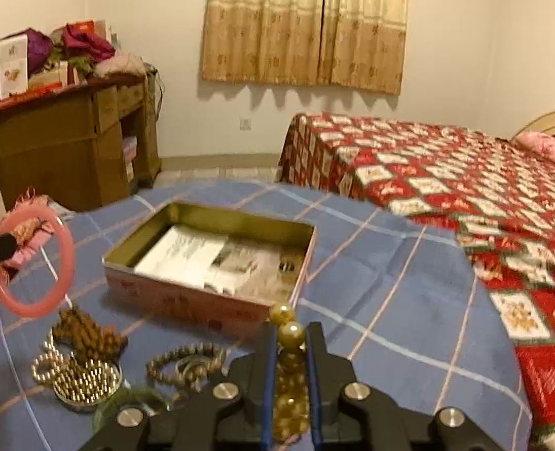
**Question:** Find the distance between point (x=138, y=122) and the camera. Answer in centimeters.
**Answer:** 173.7

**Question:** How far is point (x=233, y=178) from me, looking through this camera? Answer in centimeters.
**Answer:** 220.6

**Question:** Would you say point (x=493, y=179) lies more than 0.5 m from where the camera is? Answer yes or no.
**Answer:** Yes.

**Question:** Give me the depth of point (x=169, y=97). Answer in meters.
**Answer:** 2.060

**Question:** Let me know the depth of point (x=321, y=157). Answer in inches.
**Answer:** 40.4

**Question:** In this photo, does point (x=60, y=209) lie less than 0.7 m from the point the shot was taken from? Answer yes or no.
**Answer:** No.

